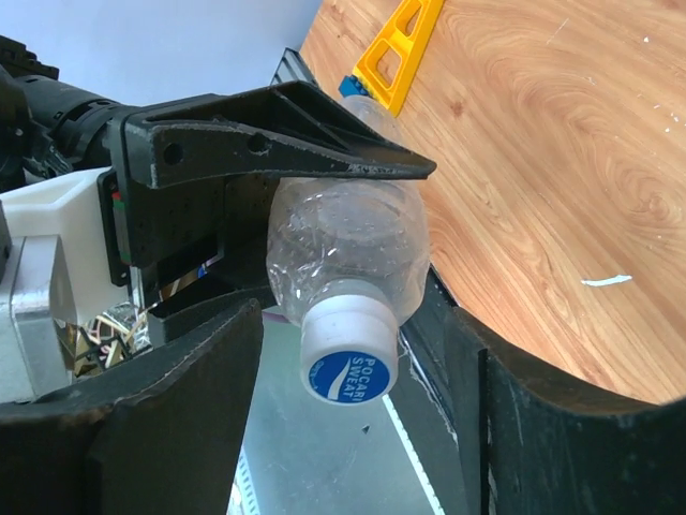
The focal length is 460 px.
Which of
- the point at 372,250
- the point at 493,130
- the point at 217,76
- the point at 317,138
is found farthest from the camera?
the point at 217,76

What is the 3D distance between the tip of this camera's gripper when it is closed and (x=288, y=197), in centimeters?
6.1

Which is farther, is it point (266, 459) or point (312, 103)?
point (266, 459)

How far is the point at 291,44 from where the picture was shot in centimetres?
71.3

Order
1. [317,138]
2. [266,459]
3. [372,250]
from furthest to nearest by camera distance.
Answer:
1. [266,459]
2. [317,138]
3. [372,250]

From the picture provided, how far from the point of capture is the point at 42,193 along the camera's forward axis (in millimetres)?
159

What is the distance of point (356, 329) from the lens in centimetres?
13.3

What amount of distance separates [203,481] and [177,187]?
11.9 cm

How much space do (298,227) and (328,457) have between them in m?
0.44

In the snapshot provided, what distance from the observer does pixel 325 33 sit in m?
0.63

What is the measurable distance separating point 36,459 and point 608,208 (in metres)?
0.33

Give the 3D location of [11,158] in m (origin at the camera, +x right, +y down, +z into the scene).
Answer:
(-0.137, -0.041, 0.197)

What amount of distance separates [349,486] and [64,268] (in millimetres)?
430

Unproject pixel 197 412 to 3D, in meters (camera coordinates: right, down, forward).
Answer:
(-0.029, 0.031, 0.095)

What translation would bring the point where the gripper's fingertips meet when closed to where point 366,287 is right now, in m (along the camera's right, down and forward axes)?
(0.005, -0.007, 0.004)

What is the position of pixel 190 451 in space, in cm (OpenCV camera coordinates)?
(-3.0, 3.8, 9.1)

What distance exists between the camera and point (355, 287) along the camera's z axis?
15.2 centimetres

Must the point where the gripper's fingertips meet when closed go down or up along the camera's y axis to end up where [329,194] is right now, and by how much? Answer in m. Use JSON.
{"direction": "up", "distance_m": 0.041}

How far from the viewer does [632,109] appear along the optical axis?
29.2 centimetres

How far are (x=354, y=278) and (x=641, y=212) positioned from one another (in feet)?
0.75

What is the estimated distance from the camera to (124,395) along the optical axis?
0.246ft

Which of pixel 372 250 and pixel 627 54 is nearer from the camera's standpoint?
pixel 372 250

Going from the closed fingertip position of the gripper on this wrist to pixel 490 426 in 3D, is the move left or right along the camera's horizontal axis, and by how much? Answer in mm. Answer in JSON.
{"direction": "right", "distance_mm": 24}

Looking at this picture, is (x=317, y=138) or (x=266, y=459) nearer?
(x=317, y=138)

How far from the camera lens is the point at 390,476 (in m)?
0.45

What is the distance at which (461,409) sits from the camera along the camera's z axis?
0.11 meters
